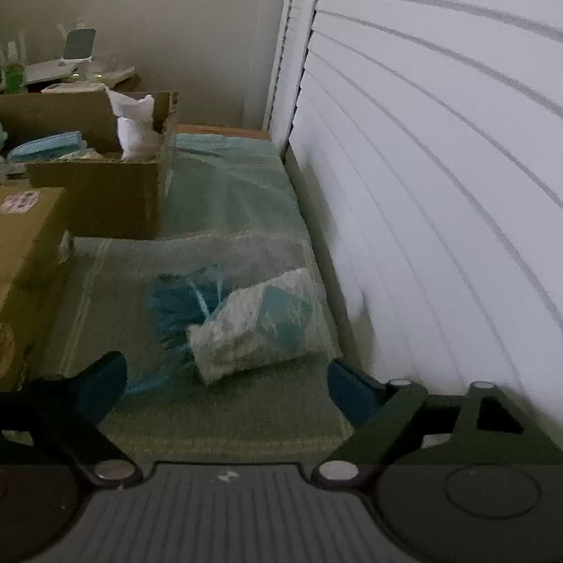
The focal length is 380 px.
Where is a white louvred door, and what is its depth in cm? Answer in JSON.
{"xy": [470, 178], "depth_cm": 12.7}
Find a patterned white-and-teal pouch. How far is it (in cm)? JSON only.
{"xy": [256, 326], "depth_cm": 17.9}
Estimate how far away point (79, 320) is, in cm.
20.8
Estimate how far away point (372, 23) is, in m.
0.211
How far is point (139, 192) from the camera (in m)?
0.239
